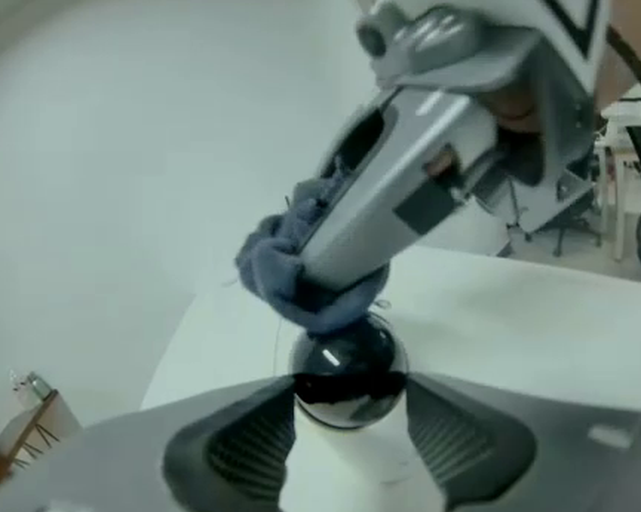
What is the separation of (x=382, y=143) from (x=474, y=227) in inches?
52.72

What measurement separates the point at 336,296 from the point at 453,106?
103 mm

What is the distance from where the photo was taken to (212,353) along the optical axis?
0.361 m

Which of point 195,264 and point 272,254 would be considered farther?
point 195,264

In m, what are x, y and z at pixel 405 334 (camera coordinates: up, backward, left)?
(-0.089, -0.232, -0.096)

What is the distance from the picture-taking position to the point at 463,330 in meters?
0.198

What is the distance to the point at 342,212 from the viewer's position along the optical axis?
102mm

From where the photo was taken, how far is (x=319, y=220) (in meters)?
0.113

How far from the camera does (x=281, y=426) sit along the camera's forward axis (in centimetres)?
5.9

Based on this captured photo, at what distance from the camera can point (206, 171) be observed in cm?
81.8

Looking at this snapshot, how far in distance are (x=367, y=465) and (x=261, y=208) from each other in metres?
0.911

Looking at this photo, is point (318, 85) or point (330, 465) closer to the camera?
point (330, 465)

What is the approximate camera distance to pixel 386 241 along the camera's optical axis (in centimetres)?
10.0

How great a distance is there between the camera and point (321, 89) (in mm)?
927

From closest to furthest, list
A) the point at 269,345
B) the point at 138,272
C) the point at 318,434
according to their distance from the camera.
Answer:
the point at 318,434 → the point at 269,345 → the point at 138,272

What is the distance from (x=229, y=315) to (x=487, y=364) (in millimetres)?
503

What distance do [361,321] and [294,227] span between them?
63mm

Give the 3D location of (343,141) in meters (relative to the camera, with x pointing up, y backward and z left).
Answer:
(0.073, -0.133, -0.014)

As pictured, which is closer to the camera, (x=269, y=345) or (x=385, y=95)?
(x=385, y=95)

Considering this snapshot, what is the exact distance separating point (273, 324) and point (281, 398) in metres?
0.332

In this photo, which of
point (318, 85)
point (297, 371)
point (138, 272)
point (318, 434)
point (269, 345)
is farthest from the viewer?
point (318, 85)

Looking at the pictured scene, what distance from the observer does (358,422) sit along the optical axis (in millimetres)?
74

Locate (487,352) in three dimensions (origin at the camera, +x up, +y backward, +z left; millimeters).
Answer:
(-87, -161, -151)
